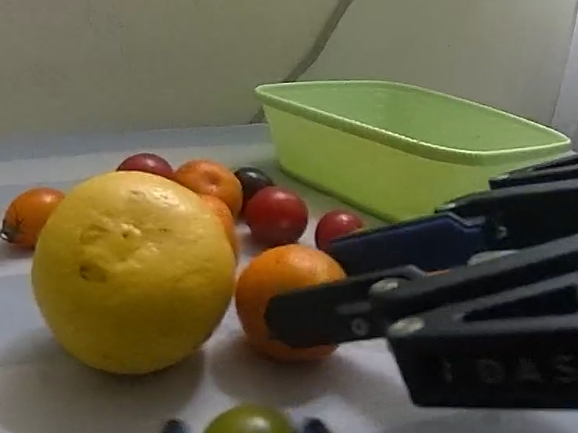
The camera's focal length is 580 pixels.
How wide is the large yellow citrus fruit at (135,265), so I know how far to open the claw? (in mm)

61

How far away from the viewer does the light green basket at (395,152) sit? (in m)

0.283

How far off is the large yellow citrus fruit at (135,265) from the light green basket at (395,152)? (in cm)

17.2

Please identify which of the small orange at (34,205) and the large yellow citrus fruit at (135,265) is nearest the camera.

large yellow citrus fruit

